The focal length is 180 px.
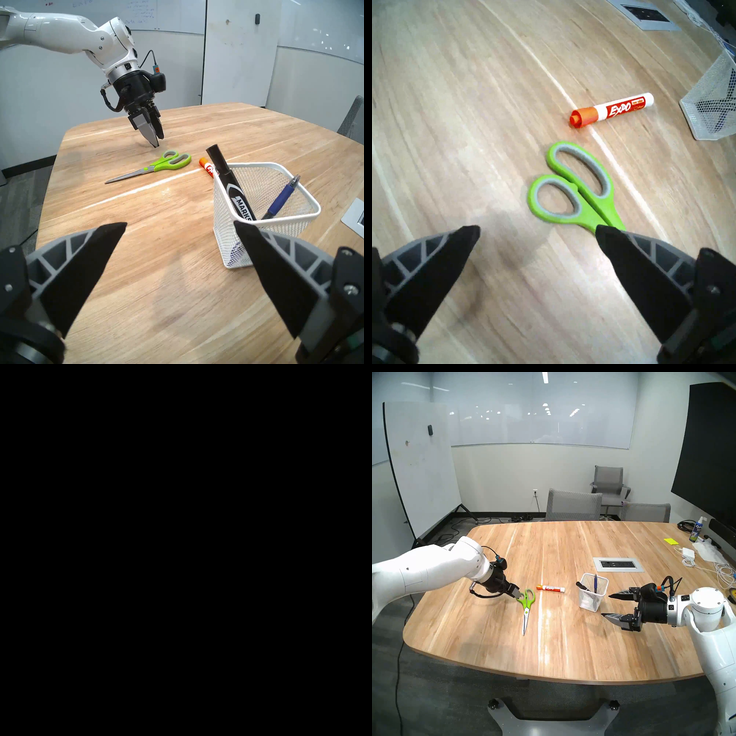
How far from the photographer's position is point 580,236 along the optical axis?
0.160 meters

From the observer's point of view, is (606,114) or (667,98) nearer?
(606,114)

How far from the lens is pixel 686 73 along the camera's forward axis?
301 millimetres

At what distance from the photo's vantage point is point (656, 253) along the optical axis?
75mm

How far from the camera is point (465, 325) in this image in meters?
0.116

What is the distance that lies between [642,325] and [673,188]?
15.3 cm

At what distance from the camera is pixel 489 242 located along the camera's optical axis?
138 mm

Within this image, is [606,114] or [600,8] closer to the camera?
[606,114]

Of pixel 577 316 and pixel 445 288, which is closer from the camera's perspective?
pixel 445 288

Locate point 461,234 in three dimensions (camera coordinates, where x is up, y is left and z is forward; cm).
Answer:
(-2.8, 4.8, 8.8)

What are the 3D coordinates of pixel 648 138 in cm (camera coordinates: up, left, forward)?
(5.3, -11.6, 21.5)

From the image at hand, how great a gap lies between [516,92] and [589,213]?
5.57 inches

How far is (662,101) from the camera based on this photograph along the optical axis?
245 mm

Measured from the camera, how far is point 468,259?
0.130 meters

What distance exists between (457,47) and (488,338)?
29.2cm

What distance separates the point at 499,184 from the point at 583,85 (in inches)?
6.06

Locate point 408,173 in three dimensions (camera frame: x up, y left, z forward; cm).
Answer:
(0.7, 12.2, 13.2)

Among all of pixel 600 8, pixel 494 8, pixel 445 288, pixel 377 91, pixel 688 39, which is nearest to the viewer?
pixel 445 288

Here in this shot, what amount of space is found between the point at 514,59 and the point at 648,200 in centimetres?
22.0

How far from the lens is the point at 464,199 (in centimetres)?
14.0

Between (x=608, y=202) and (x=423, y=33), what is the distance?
296 mm

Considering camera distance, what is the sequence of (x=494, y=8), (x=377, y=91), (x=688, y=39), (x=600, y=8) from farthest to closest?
(x=688, y=39)
(x=600, y=8)
(x=494, y=8)
(x=377, y=91)

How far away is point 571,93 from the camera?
199 millimetres
